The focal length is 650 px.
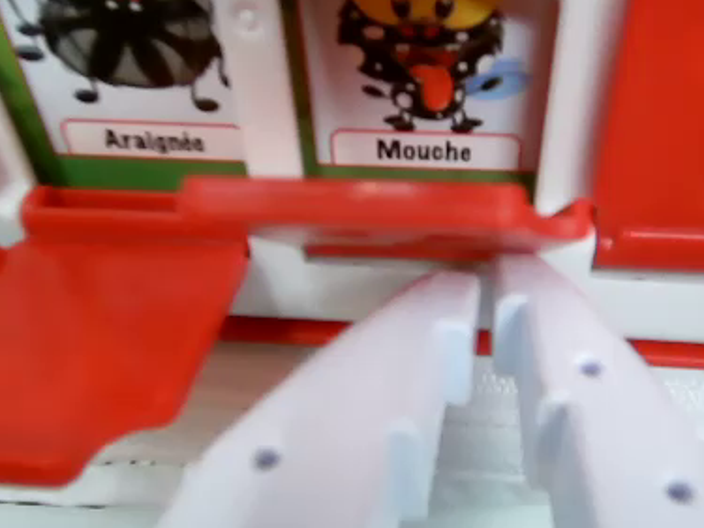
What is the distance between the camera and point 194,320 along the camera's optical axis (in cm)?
6.5

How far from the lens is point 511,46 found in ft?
0.203

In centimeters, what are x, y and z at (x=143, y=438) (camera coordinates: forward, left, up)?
(9.9, 2.9, -2.5)

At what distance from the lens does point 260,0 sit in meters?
0.060

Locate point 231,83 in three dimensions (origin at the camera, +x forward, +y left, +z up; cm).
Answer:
(6.6, 1.2, 1.8)

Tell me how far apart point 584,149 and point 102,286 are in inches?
2.01

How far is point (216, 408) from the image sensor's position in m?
0.095

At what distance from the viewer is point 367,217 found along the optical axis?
0.065 metres

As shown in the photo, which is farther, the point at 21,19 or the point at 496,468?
the point at 496,468

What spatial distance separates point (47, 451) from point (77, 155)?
40 mm

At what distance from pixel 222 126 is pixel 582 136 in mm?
40

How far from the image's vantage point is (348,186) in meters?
0.066

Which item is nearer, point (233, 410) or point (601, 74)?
point (601, 74)

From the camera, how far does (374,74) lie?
0.066m

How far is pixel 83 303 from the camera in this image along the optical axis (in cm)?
6.8

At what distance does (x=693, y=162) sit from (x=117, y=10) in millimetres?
60

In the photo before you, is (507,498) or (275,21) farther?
(507,498)

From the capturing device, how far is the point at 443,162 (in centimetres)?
7.3

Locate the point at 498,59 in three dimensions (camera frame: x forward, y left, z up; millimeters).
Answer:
(63, -15, 21)

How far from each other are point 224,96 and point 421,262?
0.029 metres
